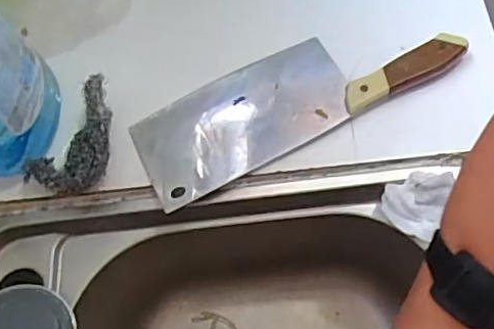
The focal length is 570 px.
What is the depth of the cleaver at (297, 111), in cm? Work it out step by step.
Edge pixels: (155, 191), (456, 34)
Actual size ≈ 30.6 cm
Apparent size = √((456 − 155)² + (191 − 34)²) = 339 px
Distance from the camera = focal length × actual size / apparent size = 570 × 30.6 / 339 = 51.5 cm
